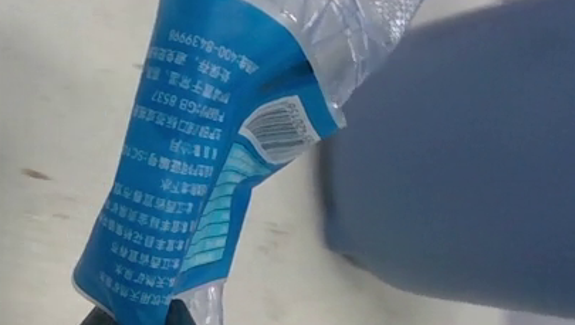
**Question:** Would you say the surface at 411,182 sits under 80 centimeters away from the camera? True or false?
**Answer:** true

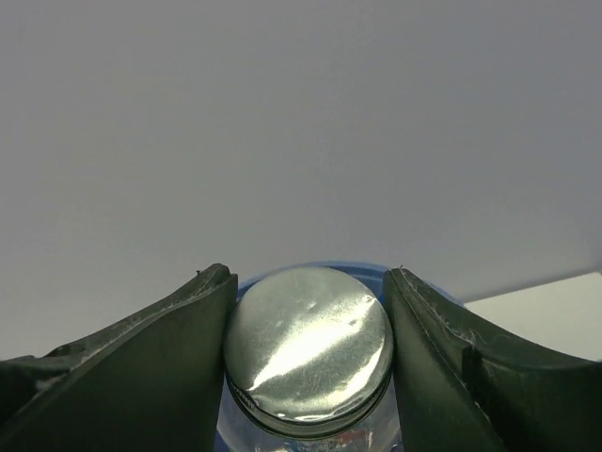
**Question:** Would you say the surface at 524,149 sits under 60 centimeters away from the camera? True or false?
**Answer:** true

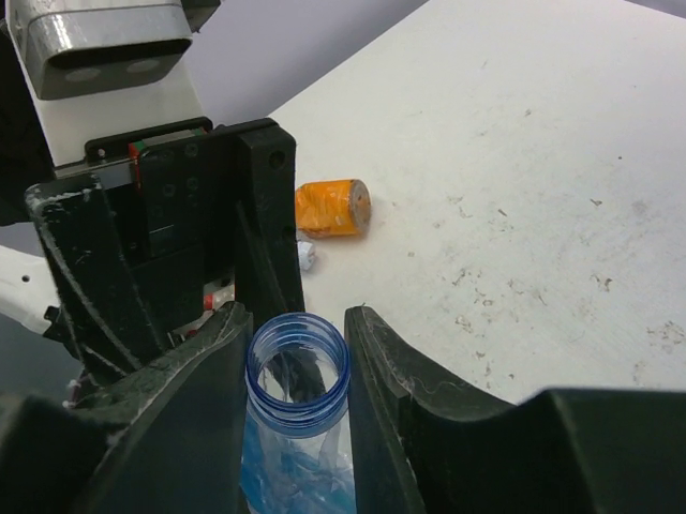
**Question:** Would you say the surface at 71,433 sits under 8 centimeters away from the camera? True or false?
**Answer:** true

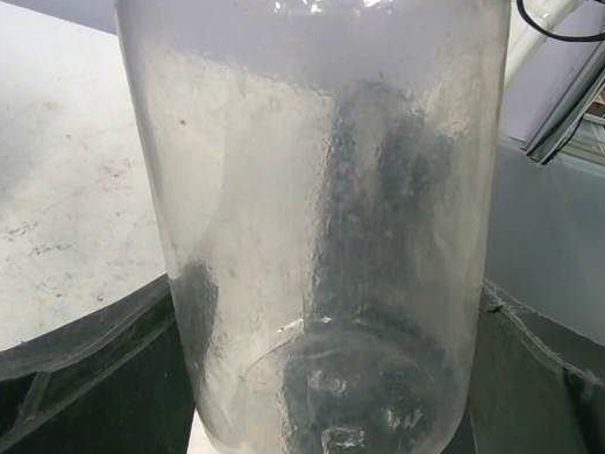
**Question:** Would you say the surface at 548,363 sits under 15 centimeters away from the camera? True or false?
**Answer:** true

